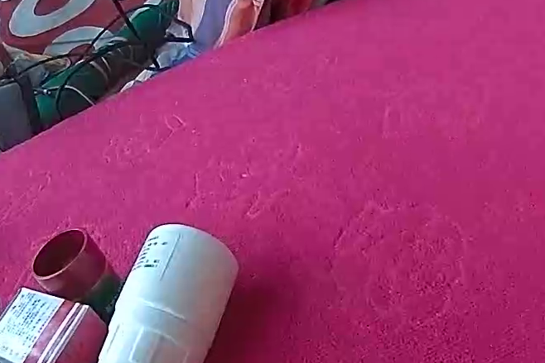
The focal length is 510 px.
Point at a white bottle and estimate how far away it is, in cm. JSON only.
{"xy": [180, 281], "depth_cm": 16.4}
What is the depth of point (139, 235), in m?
0.244
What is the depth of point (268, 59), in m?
0.353
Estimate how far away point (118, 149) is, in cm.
32.3
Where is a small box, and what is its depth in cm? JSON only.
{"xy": [42, 337], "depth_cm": 16.0}
